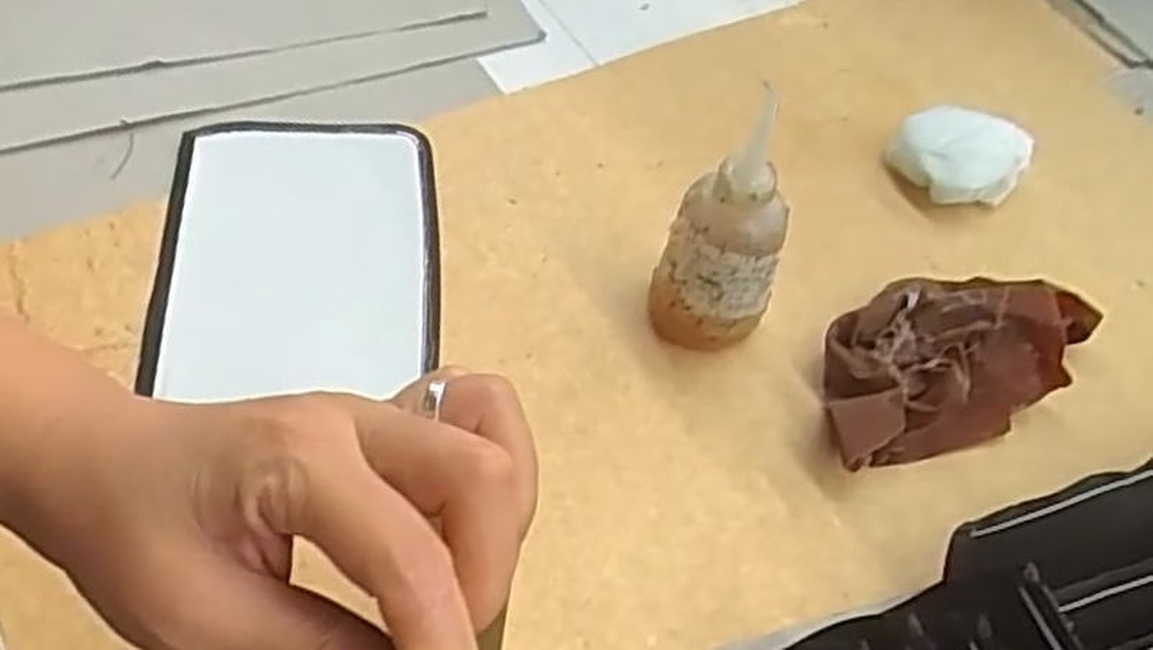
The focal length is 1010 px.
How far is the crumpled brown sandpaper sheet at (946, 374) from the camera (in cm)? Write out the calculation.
Opposite edges: (823, 389), (1102, 319)
Actual span ~ 16.2 cm
Span in pixels = sqrt((1102 - 823)**2 + (389 - 319)**2) = 288 px
Depth = focal length * actual span / span in pixels = 1010 * 16.2 / 288 = 56.8 cm
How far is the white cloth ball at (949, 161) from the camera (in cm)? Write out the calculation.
Opposite edges: (883, 152), (1032, 152)
Actual span ~ 9.9 cm
Span in pixels = 1032 - 883 = 149 px
Depth = focal length * actual span / span in pixels = 1010 * 9.9 / 149 = 67.1 cm
